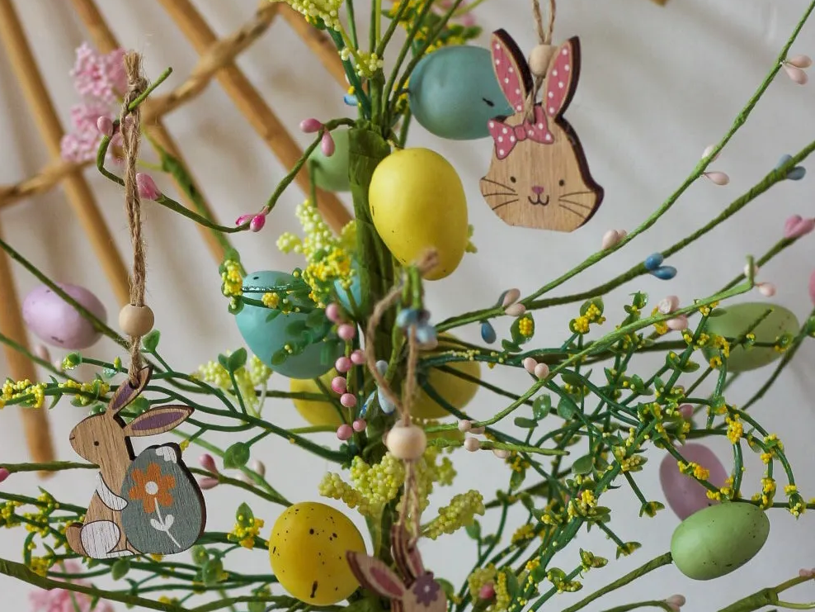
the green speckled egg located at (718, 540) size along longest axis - 3.2cm
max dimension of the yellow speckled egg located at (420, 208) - 4.1cm
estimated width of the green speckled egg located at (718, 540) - 2.2cm
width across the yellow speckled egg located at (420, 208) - 2.9cm
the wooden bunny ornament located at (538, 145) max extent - 6.2cm
